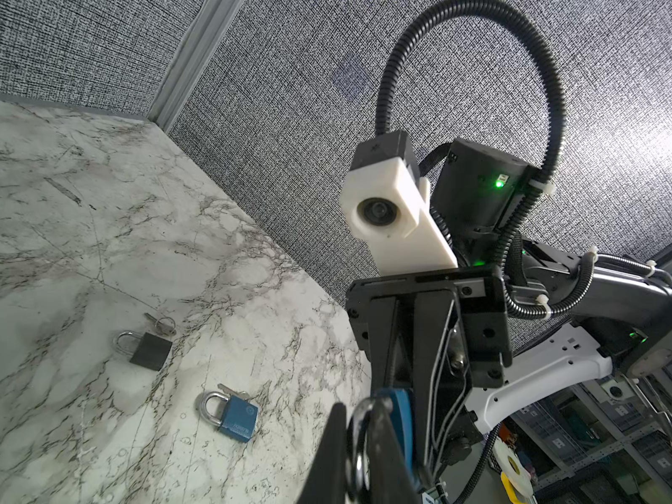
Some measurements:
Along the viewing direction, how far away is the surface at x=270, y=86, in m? 0.633
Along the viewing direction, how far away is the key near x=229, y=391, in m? 0.340
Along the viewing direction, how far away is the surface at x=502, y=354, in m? 0.167
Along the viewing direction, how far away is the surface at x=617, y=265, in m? 0.335
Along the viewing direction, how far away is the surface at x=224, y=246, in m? 0.517
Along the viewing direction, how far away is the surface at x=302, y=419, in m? 0.384
